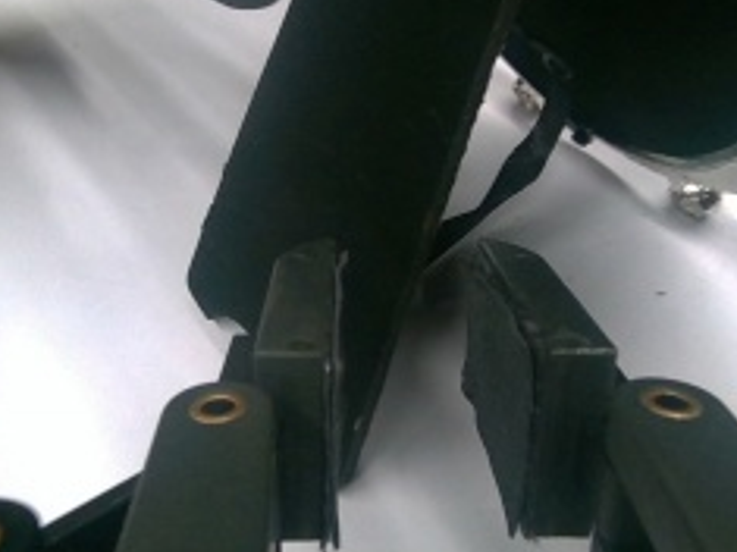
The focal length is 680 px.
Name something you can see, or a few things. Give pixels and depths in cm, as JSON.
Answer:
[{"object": "leg", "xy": [374, 83], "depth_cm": 12.3}]

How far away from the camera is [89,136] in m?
0.22

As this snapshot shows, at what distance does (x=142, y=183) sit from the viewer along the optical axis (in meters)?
0.21

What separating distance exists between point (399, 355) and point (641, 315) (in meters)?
0.06

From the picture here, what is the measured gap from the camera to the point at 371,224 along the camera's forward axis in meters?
0.11

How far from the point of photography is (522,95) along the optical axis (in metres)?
0.21

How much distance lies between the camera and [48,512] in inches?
5.86

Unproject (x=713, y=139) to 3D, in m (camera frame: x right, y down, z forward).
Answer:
(0.066, -0.026, 0.131)

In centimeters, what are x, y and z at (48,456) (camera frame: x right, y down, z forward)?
(-7.5, 4.2, 15.8)

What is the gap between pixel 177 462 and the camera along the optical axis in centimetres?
6.0

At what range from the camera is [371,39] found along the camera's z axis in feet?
0.40

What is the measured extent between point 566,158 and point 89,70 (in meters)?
0.17

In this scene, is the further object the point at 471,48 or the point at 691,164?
the point at 691,164

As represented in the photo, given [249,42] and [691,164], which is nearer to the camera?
[691,164]

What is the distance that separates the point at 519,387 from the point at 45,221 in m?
0.17

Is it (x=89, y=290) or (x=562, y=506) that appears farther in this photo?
(x=89, y=290)

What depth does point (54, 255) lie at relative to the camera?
19.4cm

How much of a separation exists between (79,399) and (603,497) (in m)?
0.13
